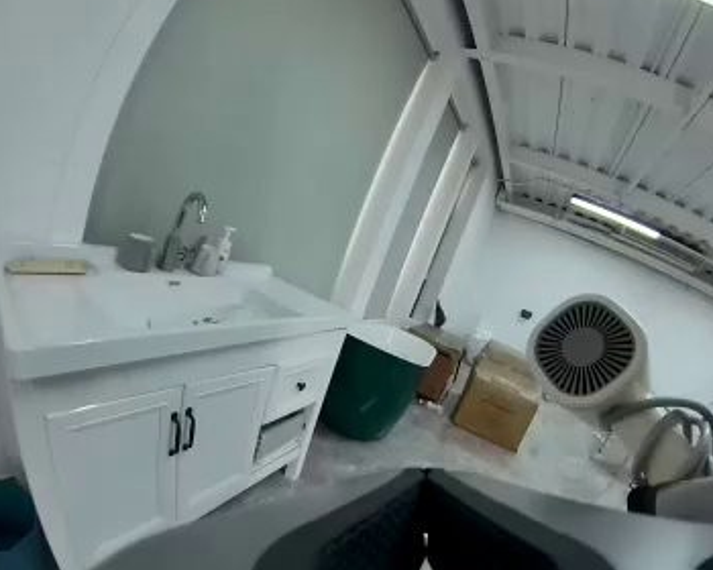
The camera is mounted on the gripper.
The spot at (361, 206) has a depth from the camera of 2.19m.
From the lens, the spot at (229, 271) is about 1.23m away.
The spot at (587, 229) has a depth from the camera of 4.12m.
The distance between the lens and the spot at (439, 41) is 1.99m.
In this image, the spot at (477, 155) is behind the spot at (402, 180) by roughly 1.30m.
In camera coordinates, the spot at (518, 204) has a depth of 4.81m.
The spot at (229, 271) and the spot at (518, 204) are 5.04m apart.
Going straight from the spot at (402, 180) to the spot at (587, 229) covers 3.91m.
